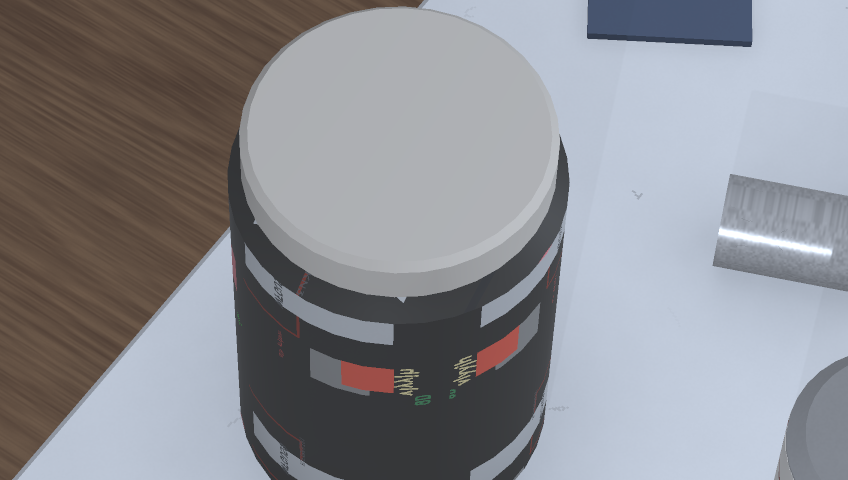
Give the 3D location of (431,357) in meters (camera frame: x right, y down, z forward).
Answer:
(0.002, 0.029, 0.795)

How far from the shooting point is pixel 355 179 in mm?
778

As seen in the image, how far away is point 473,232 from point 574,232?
16.6cm

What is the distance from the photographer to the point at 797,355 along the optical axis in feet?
2.995

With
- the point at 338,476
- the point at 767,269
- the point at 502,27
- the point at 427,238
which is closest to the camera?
the point at 427,238

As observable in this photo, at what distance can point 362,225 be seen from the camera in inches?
30.35

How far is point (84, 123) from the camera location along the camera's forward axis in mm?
1804

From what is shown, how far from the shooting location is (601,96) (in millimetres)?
959

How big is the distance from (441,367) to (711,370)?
0.133 m

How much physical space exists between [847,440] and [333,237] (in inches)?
5.12

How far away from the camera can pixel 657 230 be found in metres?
0.934

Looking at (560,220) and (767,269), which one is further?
(767,269)

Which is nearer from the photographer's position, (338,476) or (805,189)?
(338,476)

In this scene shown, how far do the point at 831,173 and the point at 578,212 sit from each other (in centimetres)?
7.6

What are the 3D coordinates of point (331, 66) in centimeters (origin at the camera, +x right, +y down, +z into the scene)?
(-2.3, -4.3, 79.5)

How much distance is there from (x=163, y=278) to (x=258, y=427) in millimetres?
891

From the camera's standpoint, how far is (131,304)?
1742mm

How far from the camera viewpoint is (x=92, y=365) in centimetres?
172.2

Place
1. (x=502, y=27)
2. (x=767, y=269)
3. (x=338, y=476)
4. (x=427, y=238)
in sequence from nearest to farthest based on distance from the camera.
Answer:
(x=427, y=238) < (x=338, y=476) < (x=767, y=269) < (x=502, y=27)

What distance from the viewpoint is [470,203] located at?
0.775 m

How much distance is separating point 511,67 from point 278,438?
127 millimetres

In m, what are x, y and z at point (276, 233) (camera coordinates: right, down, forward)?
(-0.035, -0.002, 0.777)
